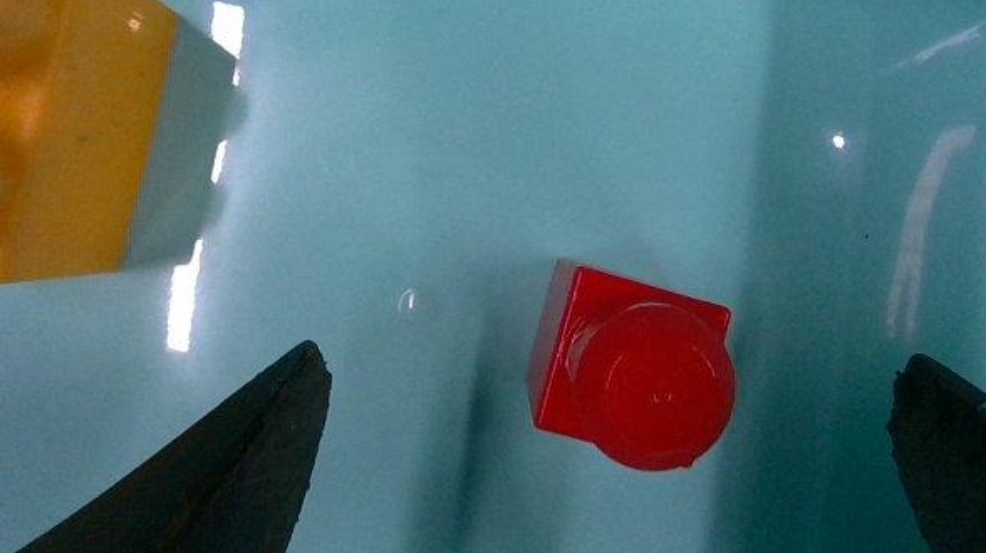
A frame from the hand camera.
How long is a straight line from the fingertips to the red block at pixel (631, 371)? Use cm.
About 0.9 cm.
